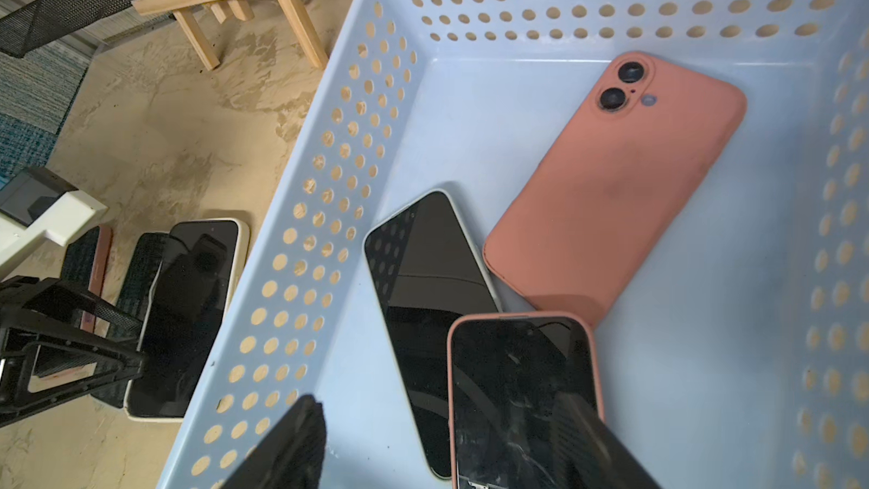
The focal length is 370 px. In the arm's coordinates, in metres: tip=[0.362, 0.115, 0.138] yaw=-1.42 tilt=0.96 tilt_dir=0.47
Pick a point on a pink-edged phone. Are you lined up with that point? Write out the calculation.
Pink-edged phone: pixel (520, 383)
Spot straight below the gripper: (524, 405)
Error right in the image ~ -0.002 m
Error up in the image ~ 0.009 m
Image right, in the arm's axes = (cos(yaw), sin(yaw)) = (cos(-1.42), sin(-1.42)) = (0.150, -0.989)
Image up, in the arm's axes = (-sin(yaw), cos(yaw)) = (0.989, 0.150)
Move = error right * image right + error up * image up = -0.002 * (0.150, -0.989) + 0.009 * (0.989, 0.150) = (0.009, 0.003) m
Target = tip + move = (0.362, 0.115) + (0.009, 0.003) = (0.371, 0.118) m
Distance to move = sqrt(0.009**2 + 0.003**2) = 0.009 m
Lined up (within 0.02 m)? 0.009 < 0.02, so yes
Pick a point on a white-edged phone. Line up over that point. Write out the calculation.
White-edged phone: pixel (430, 304)
Spot straight below the gripper: (524, 405)
Error right in the image ~ -0.054 m
Error up in the image ~ 0.052 m
Image right, in the arm's axes = (cos(yaw), sin(yaw)) = (cos(-1.42), sin(-1.42)) = (0.150, -0.989)
Image up, in the arm's axes = (-sin(yaw), cos(yaw)) = (0.989, 0.150)
Move = error right * image right + error up * image up = -0.054 * (0.150, -0.989) + 0.052 * (0.989, 0.150) = (0.043, 0.061) m
Target = tip + move = (0.362, 0.115) + (0.043, 0.061) = (0.405, 0.176) m
Distance to move = sqrt(0.043**2 + 0.061**2) = 0.075 m
Lined up before moving (within 0.02 m)? 0.075 >= 0.02, so no
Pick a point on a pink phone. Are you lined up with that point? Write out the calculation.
Pink phone: pixel (616, 186)
Spot straight below the gripper: (524, 405)
Error right in the image ~ 0.060 m
Error up in the image ~ 0.103 m
Image right, in the arm's axes = (cos(yaw), sin(yaw)) = (cos(-1.42), sin(-1.42)) = (0.150, -0.989)
Image up, in the arm's axes = (-sin(yaw), cos(yaw)) = (0.989, 0.150)
Move = error right * image right + error up * image up = 0.060 * (0.150, -0.989) + 0.103 * (0.989, 0.150) = (0.111, -0.044) m
Target = tip + move = (0.362, 0.115) + (0.111, -0.044) = (0.473, 0.071) m
Distance to move = sqrt(0.111**2 + (-0.044)**2) = 0.119 m
Lined up (within 0.02 m)? 0.119 >= 0.02, so no
